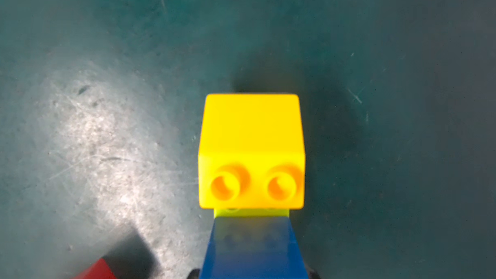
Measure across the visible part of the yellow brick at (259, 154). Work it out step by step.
Actual size ≈ 3.6 cm
Edge pixels: (198, 154), (305, 154)
Size in the image = 305 − 198 = 107 px
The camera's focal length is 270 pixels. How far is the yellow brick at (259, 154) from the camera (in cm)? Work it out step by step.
Depth = focal length × actual size / size in the image = 270 × 3.6 / 107 = 9.1 cm
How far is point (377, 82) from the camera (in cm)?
13.5
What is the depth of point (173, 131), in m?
0.135
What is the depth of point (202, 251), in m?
0.141
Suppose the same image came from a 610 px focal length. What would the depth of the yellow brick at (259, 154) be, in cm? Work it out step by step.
Depth = focal length × actual size / size in the image = 610 × 3.6 / 107 = 20.5 cm
